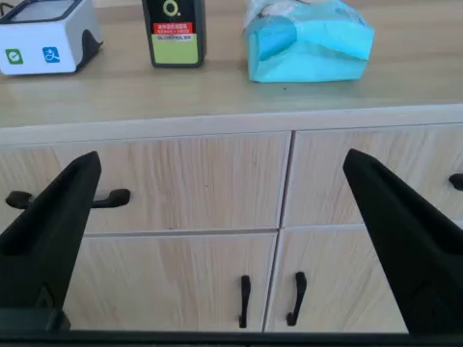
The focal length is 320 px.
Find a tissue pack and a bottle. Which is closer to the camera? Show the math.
Tissue pack: at (309, 37), depth ~ 25.0 cm
Bottle: at (174, 15), depth ~ 30.8 cm
Comparison: 25.0 < 30.8
Closer to the camera: tissue pack
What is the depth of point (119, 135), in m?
0.268
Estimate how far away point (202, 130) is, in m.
0.265
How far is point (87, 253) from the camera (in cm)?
37.5
